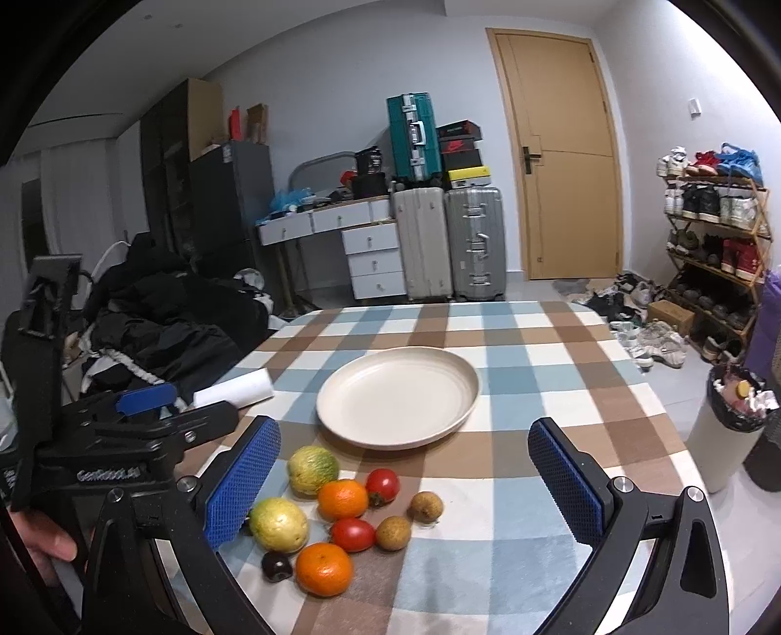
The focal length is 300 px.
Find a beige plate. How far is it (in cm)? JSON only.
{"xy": [394, 397], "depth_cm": 40.8}
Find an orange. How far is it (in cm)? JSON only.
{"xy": [323, 567], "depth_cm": 16.3}
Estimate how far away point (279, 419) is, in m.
0.40
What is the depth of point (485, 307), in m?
0.69
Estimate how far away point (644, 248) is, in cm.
232.1
